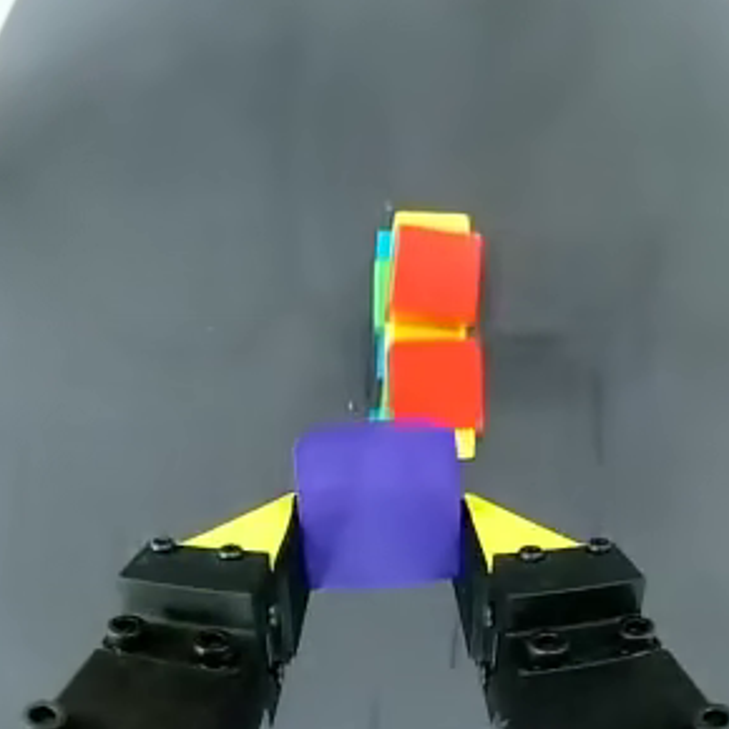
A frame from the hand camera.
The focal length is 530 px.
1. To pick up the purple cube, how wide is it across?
around 3.3 centimetres
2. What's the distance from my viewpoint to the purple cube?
around 10.2 centimetres
